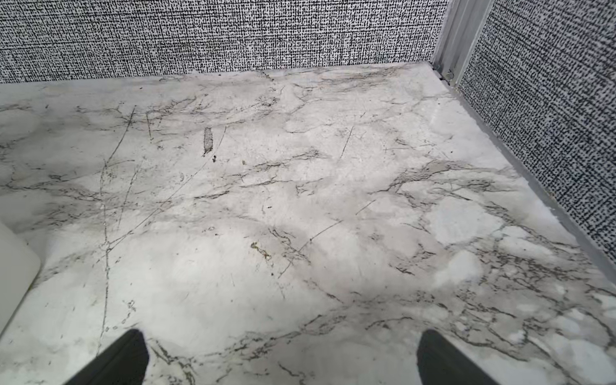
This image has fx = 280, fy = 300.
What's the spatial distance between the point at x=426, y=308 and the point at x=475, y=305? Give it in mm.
The point at x=426, y=308 and the point at x=475, y=305 sit about 32 millimetres from each other.

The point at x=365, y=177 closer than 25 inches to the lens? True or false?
true

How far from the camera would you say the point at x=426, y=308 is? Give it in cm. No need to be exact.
Measured from the camera, the point at x=426, y=308 is 19 centimetres away.

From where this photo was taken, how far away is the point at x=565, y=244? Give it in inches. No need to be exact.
The point at x=565, y=244 lies at roughly 9 inches from the camera.

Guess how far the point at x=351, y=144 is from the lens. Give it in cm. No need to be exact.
From the lens, the point at x=351, y=144 is about 29 centimetres away.

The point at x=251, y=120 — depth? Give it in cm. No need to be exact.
Along the camera's viewing axis, the point at x=251, y=120 is 32 centimetres out.

